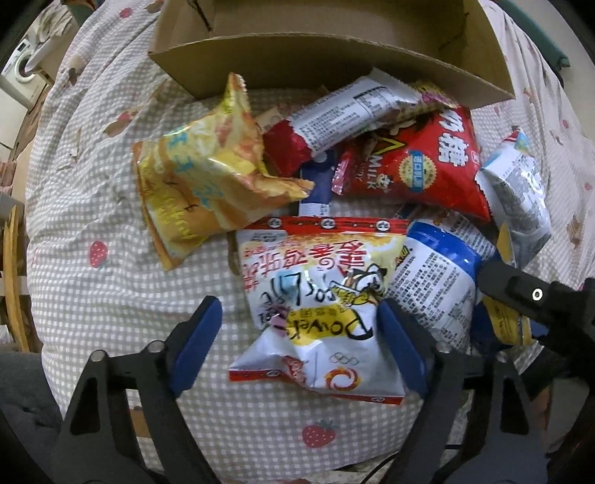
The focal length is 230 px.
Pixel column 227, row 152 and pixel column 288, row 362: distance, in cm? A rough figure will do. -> Roughly 11 centimeters.
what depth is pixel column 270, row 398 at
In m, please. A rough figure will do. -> That's 0.12 meters.
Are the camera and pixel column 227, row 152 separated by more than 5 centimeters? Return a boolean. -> true
